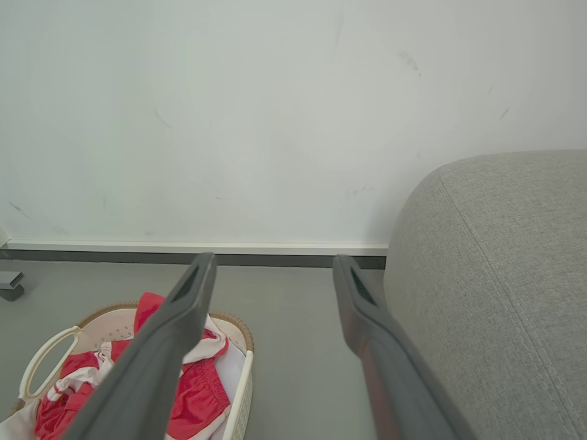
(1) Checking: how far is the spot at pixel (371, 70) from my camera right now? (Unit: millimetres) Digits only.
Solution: 477
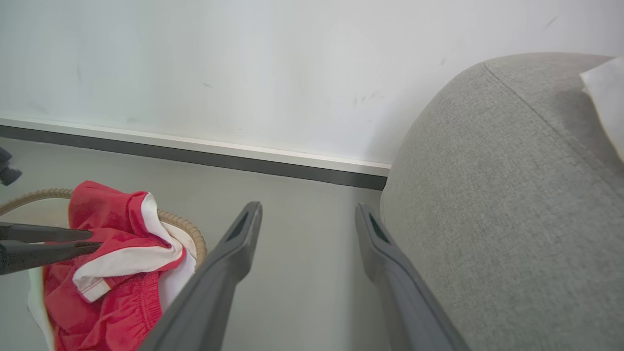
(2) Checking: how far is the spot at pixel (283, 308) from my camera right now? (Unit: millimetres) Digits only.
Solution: 362
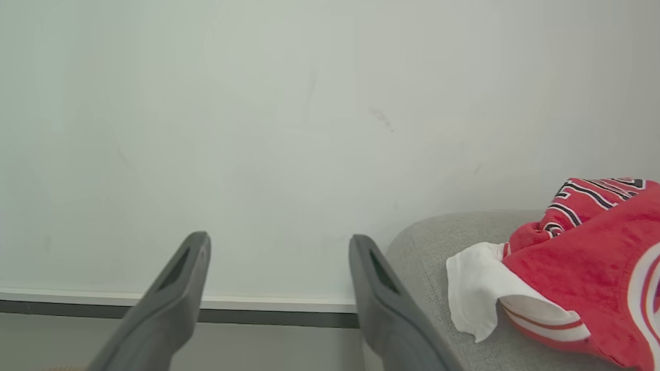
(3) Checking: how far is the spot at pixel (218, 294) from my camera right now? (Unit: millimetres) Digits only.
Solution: 683
